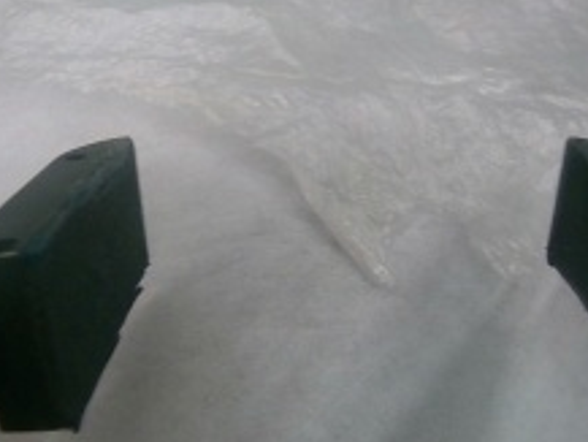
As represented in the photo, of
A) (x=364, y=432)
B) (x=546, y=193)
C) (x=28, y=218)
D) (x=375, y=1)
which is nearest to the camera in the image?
(x=28, y=218)

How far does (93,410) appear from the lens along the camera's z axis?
0.099 meters

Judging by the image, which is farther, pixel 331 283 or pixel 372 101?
pixel 372 101

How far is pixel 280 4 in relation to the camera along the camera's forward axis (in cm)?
14.4

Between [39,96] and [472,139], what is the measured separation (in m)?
0.095

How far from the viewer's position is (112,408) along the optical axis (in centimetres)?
10.0

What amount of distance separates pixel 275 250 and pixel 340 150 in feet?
0.090

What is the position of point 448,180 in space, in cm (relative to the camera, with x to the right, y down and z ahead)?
(3.3, -0.9, 12.3)

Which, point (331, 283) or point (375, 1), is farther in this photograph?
point (375, 1)

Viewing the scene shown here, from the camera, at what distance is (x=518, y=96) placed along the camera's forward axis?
0.442 feet

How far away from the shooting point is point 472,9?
14.8cm

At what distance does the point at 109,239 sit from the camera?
0.086m

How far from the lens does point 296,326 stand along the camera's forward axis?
10.7 centimetres

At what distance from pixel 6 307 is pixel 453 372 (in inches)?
2.88

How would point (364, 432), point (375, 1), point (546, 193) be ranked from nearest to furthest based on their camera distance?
point (364, 432), point (546, 193), point (375, 1)

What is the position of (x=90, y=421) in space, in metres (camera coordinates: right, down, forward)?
(-0.033, 0.033, 0.098)

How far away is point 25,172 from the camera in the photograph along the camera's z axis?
120mm

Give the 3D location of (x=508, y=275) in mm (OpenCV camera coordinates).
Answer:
(42, 11, 113)

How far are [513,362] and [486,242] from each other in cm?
2.4

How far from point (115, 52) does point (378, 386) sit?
93 millimetres

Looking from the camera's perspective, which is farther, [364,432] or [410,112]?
[410,112]

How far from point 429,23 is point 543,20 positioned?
30 millimetres

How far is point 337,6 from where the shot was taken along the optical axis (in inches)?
5.72
